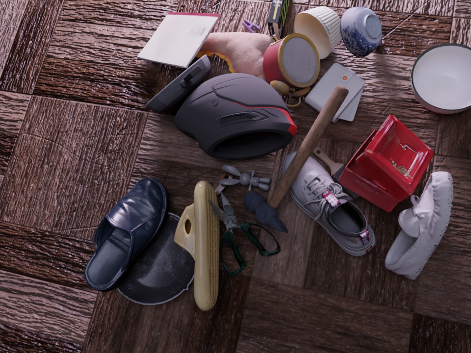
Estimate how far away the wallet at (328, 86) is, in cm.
101.1
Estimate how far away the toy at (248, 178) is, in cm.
99.6
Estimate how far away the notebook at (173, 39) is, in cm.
107.7
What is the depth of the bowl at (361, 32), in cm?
99.9
